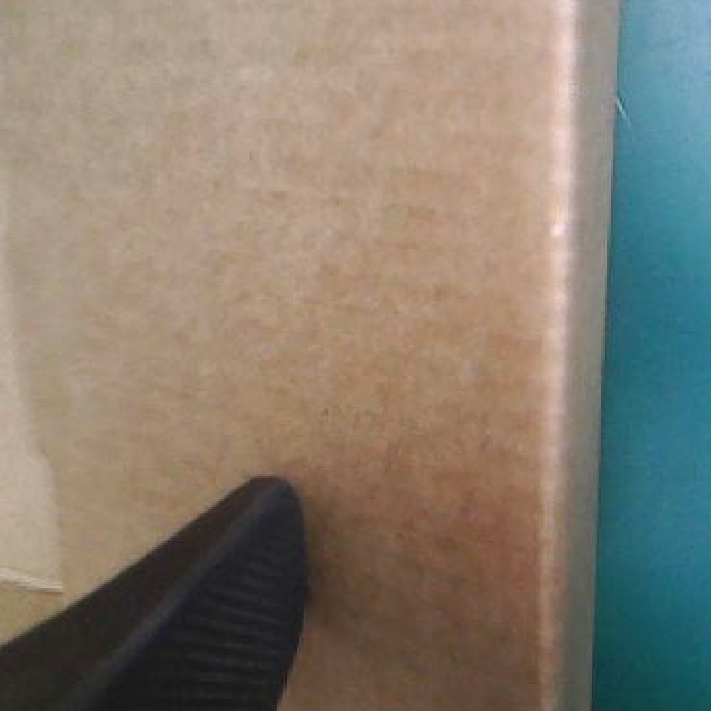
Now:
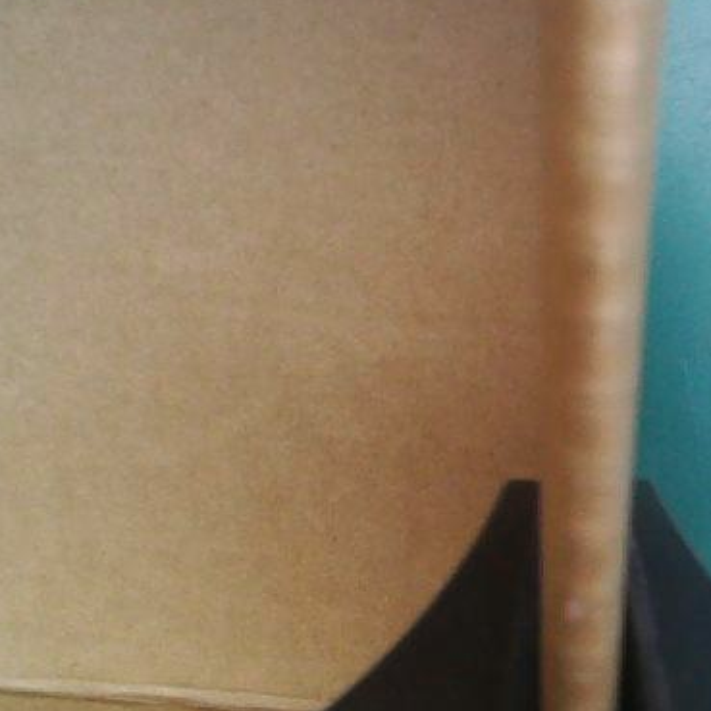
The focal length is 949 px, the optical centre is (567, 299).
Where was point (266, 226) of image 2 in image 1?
out of view
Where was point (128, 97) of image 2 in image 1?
out of view
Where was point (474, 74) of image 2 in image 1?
out of view
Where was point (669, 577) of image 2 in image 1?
on the gripper
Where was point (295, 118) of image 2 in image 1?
out of view
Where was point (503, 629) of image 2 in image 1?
on the gripper
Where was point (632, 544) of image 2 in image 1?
on the gripper
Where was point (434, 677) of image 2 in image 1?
on the gripper
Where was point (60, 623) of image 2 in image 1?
out of view
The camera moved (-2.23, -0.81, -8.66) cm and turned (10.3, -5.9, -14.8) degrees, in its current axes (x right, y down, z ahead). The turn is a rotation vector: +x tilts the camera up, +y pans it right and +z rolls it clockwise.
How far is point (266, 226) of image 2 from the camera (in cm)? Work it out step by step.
In image 1: out of view, so can't triangulate
Depth ~ 17.5 cm
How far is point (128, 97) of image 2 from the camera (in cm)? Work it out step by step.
In image 1: out of view, so can't triangulate
Depth ~ 17.2 cm
